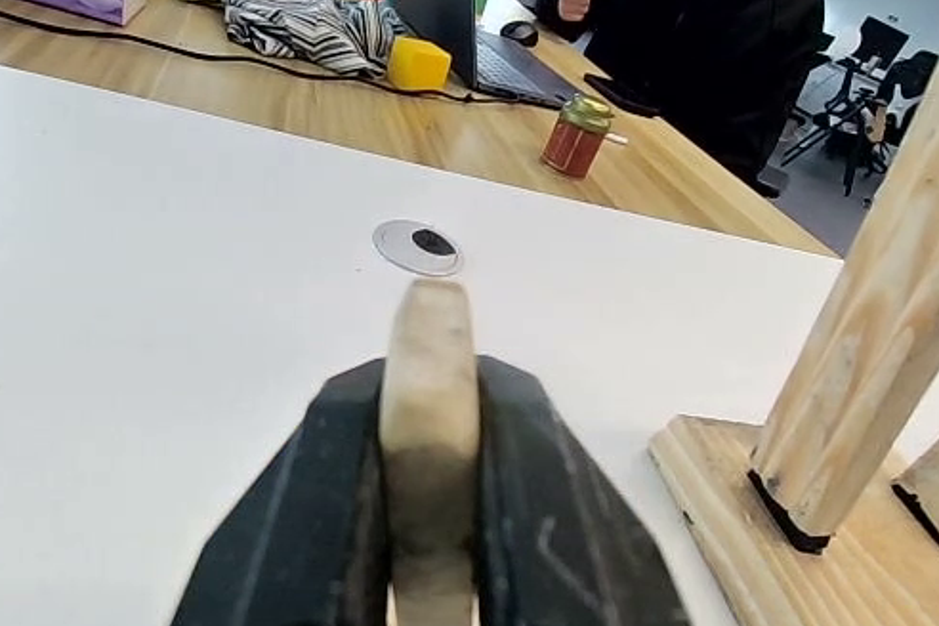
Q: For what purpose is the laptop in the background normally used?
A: A laptop is normally used for computing tasks such as writing, browsing and programming.
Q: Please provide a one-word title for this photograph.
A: Gripper
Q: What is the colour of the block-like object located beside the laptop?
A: The block-like object beside the laptop is yellow.
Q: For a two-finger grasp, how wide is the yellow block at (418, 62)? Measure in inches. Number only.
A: 2.7
